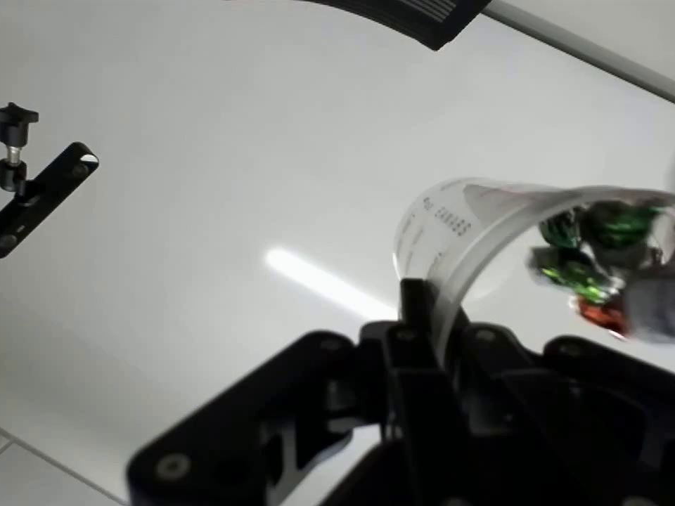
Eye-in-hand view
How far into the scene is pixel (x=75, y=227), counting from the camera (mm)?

1327 millimeters

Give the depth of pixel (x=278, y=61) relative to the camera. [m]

1.017 meters

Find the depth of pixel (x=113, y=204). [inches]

49.8 inches

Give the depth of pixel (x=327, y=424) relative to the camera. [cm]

12.5 centimeters

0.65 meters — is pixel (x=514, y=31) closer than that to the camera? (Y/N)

N

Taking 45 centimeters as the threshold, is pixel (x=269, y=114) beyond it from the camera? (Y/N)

Y

